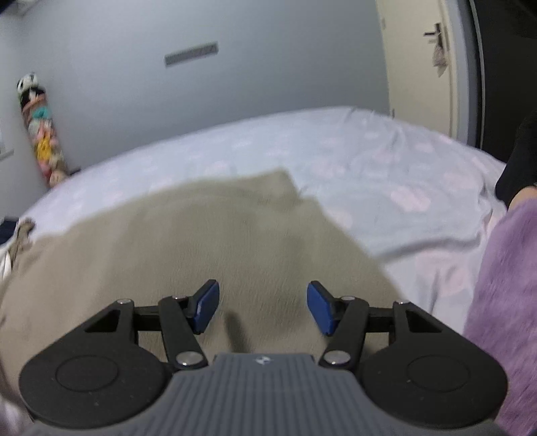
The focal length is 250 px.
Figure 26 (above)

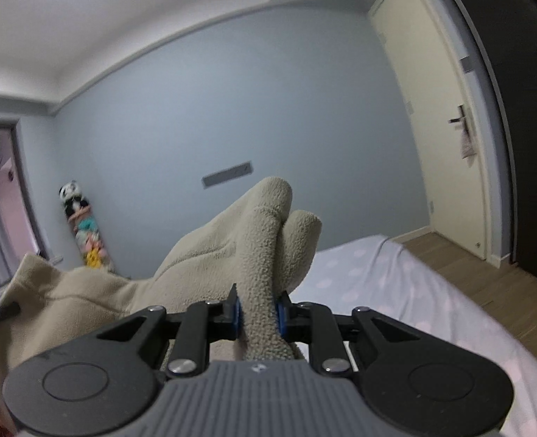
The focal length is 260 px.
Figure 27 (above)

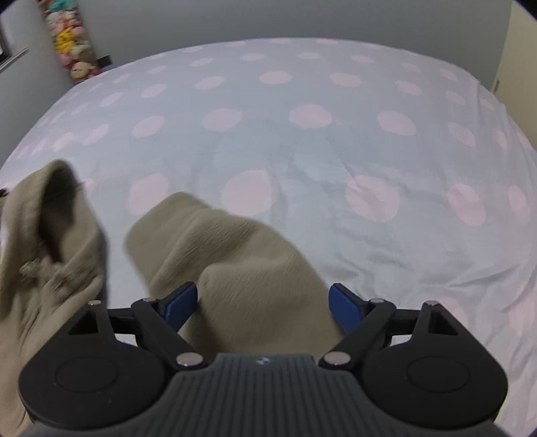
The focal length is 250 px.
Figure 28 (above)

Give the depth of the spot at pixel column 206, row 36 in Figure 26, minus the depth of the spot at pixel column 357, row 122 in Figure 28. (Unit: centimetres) 118 centimetres.
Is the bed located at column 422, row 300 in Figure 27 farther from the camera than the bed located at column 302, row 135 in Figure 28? Yes.
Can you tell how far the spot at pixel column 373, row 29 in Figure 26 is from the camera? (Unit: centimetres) 166 centimetres.
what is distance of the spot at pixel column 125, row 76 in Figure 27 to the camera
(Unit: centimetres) 194 centimetres.
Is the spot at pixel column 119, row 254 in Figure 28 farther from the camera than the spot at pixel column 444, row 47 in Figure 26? No.
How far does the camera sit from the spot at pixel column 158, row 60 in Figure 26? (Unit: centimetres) 155 centimetres.
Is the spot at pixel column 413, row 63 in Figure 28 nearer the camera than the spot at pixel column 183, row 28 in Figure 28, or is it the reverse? The spot at pixel column 413, row 63 in Figure 28.
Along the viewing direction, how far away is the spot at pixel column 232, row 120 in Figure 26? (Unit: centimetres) 191 centimetres.
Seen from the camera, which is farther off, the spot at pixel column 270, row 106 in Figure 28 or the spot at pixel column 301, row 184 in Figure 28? The spot at pixel column 270, row 106 in Figure 28.
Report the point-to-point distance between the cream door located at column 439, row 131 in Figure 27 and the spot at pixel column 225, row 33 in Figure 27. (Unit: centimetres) 203 centimetres.
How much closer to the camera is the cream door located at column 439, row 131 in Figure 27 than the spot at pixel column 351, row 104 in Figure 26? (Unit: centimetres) 30 centimetres.
